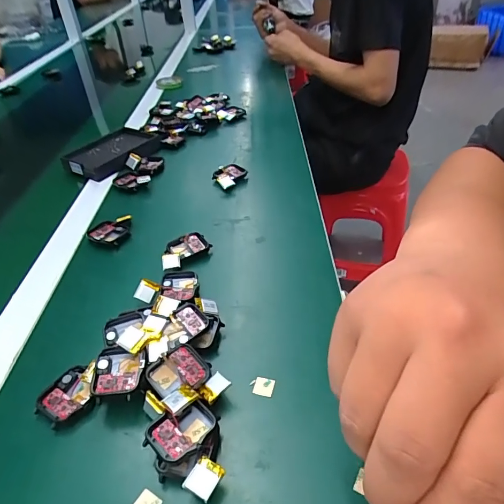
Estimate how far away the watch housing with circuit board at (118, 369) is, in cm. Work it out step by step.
Endpoints: (94, 370), (144, 370)
Real size ≈ 3.8 cm
Size in pixels = 144 − 94 = 50 px
Focal length ≈ 390 px
Distance from the camera = focal length × real size / size in pixels = 390 × 3.8 / 50 = 29.6 cm
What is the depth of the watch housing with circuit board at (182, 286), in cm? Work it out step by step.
Endpoints: (160, 286), (199, 286)
Real size ≈ 3.9 cm
Size in pixels = 199 − 160 = 39 px
Distance from the camera = focal length × real size / size in pixels = 390 × 3.9 / 39 = 39.0 cm
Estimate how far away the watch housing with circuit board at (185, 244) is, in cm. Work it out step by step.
Endpoints: (164, 253), (206, 239)
Real size ≈ 5.0 cm
Size in pixels = √((206 − 164)² + (253 − 239)²) = 44 px
Distance from the camera = focal length × real size / size in pixels = 390 × 5.0 / 44 = 44.3 cm
